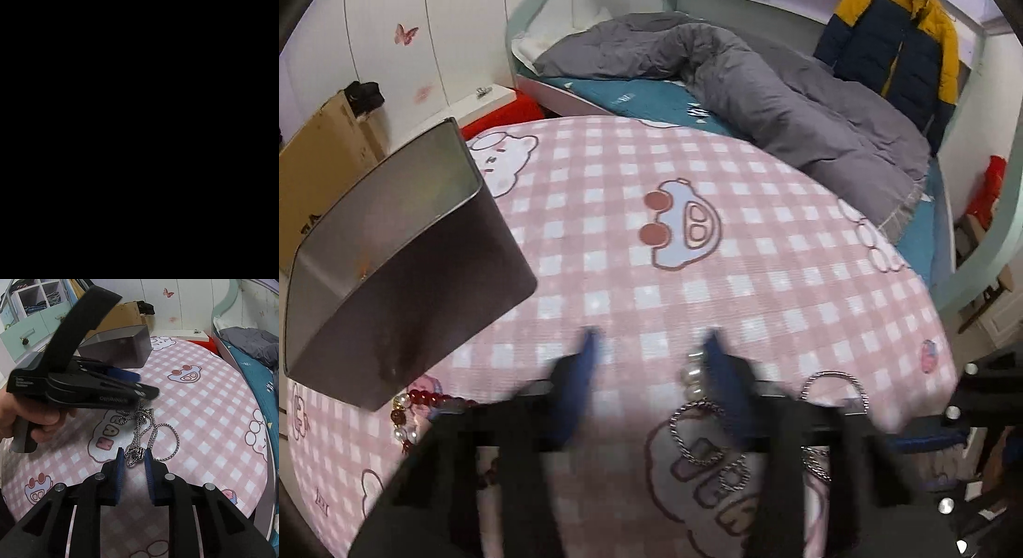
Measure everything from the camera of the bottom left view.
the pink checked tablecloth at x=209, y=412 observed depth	154mm.
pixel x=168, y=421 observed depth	157mm.
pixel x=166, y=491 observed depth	68mm.
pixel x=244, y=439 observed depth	121mm.
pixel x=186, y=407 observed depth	166mm.
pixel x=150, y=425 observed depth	158mm.
